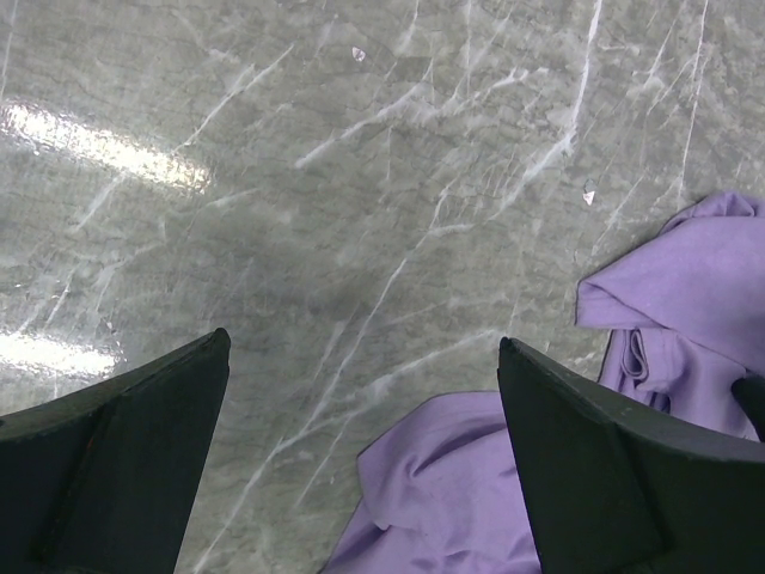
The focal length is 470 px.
The lateral correction needed for the purple cloth at (439,511) is to the right.
